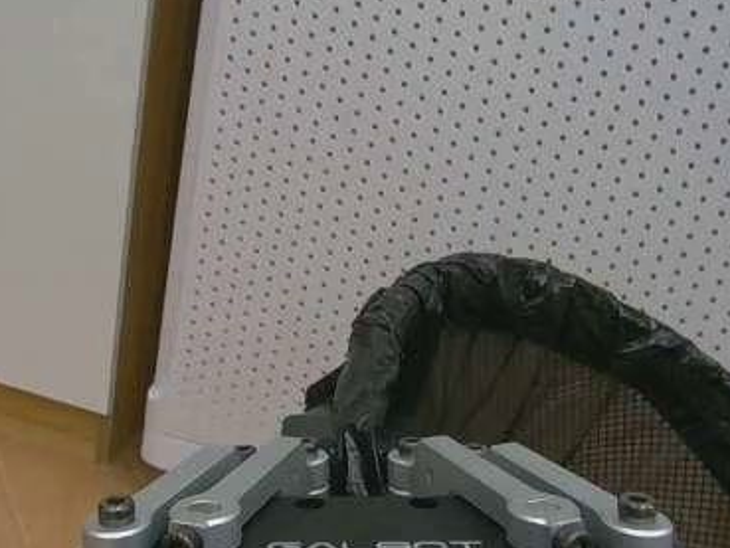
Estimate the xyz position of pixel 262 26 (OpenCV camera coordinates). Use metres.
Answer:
(-0.087, -0.210, 0.651)

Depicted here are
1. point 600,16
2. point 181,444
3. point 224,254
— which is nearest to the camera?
point 600,16

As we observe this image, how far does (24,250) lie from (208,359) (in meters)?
0.23

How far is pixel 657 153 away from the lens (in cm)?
63.2

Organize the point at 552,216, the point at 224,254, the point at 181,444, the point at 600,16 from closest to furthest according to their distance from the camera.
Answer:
the point at 600,16 → the point at 552,216 → the point at 224,254 → the point at 181,444

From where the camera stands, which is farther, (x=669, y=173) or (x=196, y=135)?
(x=196, y=135)

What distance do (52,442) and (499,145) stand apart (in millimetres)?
624

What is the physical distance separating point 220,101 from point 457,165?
0.21 metres

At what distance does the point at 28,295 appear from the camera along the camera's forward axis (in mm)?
800

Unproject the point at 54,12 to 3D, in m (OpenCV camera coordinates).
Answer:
(-0.289, -0.243, 0.698)

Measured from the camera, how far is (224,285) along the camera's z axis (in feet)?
2.40

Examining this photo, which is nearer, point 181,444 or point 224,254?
point 224,254

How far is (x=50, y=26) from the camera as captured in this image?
70.3 centimetres

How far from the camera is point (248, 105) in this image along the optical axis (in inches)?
26.54

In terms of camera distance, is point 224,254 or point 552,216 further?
point 224,254

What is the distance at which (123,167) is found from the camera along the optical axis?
0.74 meters

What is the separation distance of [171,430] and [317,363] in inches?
6.99

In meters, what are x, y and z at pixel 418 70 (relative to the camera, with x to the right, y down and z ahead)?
(0.043, -0.168, 0.641)

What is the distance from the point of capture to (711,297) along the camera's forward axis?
2.171 feet

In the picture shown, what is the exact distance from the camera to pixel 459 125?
0.65 meters

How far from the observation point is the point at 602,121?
632 millimetres

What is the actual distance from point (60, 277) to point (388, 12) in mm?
428

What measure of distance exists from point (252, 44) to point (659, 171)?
13.81 inches
